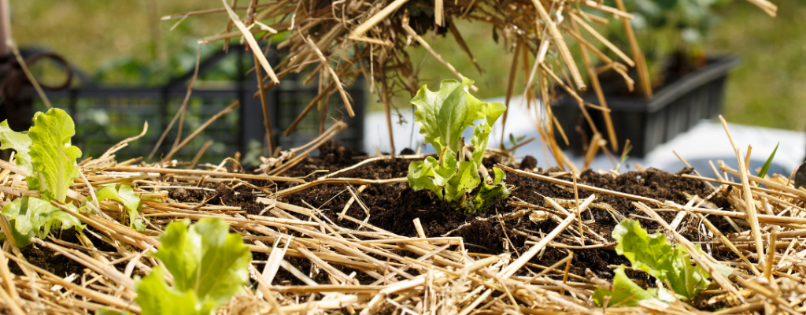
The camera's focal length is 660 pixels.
| straight-line distance the small lettuce sprout at pixel (656, 267) to the frilly lettuce leaf at pixel (449, 144) (metres) | 0.164 |
| farther of the small lettuce sprout at pixel (656, 267) and the frilly lettuce leaf at pixel (449, 144) | frilly lettuce leaf |
| viewer distance to the spot at (16, 212) (metres) | 0.416 |
| range to the spot at (485, 234) (metres) | 0.454 |
| depth of the spot at (507, 244) (metres) | 0.454 |
| dist the spot at (16, 212) to the spot at (507, 244) (metres) | 0.320 |
| the spot at (109, 240) range from camera (metres) | 0.436 |
